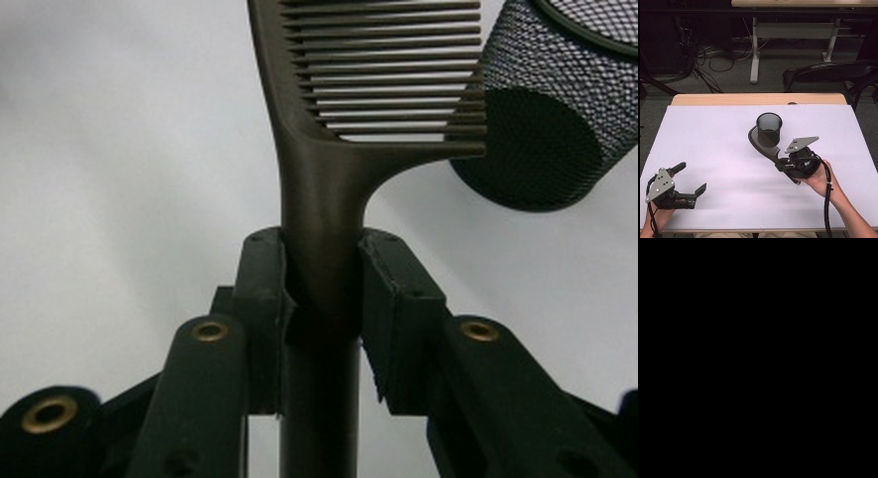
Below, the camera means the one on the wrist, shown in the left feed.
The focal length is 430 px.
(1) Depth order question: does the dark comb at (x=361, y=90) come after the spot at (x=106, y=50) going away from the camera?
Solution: nope
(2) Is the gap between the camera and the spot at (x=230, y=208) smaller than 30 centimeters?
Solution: yep
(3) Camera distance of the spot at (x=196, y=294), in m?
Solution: The depth is 0.204 meters.
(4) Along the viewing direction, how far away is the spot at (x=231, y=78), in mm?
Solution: About 270 millimeters from the camera.
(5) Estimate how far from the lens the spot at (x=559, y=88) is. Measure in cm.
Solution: The spot at (x=559, y=88) sits about 17.2 centimeters away.
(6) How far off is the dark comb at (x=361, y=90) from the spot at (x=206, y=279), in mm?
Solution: ~142 millimeters
